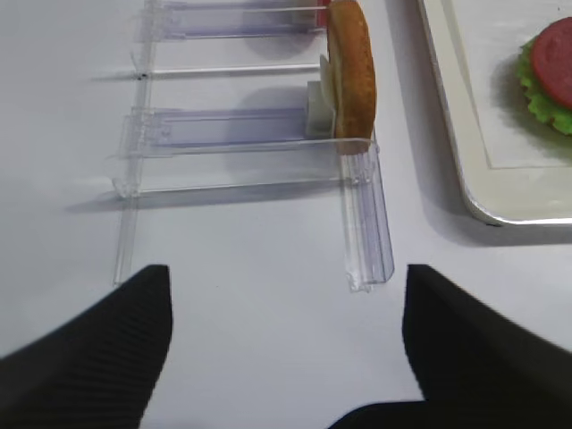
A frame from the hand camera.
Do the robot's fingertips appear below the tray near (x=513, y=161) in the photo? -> Yes.
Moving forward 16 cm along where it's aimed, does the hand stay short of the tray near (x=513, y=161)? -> Yes.
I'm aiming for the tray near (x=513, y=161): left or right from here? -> Going by the photo, right.
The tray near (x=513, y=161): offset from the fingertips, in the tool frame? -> Go 16.7 cm to the right, 2.5 cm down and 20.5 cm forward.
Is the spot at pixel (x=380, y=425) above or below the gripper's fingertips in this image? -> The spot at pixel (x=380, y=425) appears below the gripper's fingertips in the image.
